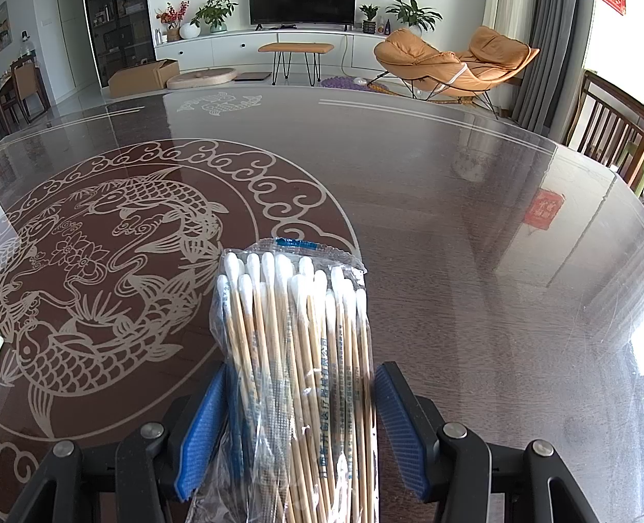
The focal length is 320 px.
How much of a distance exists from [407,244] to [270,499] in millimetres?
166

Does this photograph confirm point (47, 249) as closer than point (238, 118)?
Yes

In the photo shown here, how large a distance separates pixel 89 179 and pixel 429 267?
0.316 m

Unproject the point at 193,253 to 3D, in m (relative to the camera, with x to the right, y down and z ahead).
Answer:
(-0.078, -0.006, 0.184)

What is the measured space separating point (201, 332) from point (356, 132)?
26.0 centimetres

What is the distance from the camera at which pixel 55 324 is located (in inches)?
5.43

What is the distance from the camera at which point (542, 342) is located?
15.4 centimetres

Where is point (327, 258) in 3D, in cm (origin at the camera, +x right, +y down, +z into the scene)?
(0.2, -0.1, 12.7)

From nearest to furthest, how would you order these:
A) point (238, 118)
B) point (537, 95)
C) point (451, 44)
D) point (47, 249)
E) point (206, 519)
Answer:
point (206, 519) → point (47, 249) → point (238, 118) → point (537, 95) → point (451, 44)

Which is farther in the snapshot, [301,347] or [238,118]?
[238,118]

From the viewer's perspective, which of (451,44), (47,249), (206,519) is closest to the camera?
(206,519)

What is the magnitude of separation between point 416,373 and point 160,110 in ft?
1.481

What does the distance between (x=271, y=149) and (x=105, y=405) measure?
24.5cm

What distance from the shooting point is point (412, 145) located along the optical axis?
30.6cm

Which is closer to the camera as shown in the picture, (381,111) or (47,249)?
(47,249)

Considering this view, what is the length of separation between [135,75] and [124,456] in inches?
119.56

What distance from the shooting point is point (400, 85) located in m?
1.774

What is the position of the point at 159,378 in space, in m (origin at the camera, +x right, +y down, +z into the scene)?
(-0.076, 0.054, 0.128)

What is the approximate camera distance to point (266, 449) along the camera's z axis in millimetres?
87

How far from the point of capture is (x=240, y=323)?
0.342ft

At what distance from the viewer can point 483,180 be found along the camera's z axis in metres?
0.275

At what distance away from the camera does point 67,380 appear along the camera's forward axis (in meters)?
0.117

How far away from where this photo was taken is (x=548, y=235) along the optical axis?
0.228 meters
